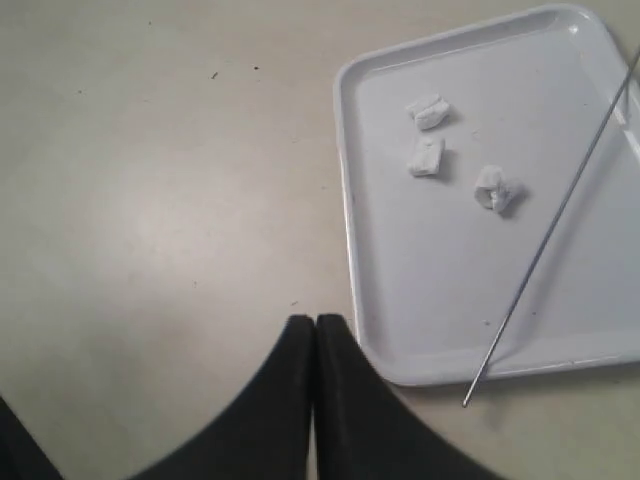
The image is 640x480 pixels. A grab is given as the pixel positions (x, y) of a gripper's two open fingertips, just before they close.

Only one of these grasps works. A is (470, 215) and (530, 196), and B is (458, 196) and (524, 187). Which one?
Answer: B

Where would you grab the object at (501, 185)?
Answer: [[462, 198], [520, 178]]

